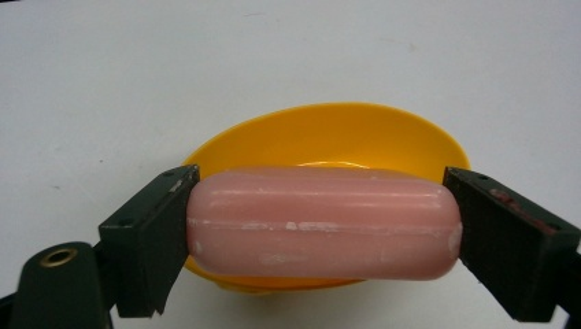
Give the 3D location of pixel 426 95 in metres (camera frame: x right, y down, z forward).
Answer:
(0.098, -0.050, 0.213)

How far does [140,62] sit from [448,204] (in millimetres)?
222

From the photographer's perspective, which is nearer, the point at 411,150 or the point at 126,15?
the point at 411,150

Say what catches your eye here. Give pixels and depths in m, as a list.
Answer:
- orange bowl [329,137]: 0.144 m

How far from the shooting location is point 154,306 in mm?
67

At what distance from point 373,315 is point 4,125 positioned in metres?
0.248

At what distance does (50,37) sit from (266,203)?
0.254 metres

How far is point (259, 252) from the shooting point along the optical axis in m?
0.077

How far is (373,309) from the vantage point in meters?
0.149

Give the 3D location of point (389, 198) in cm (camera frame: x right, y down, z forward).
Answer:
(2.6, 0.9, 7.8)

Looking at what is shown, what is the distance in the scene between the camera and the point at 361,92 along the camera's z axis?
21.1 cm

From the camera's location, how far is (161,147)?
0.185 meters

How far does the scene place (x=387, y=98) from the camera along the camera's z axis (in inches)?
8.28

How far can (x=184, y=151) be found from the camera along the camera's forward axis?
0.184 meters

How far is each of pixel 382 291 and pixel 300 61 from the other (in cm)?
16.4

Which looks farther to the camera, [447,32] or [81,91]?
[447,32]

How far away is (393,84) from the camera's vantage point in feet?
0.710

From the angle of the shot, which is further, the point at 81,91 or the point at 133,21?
the point at 133,21
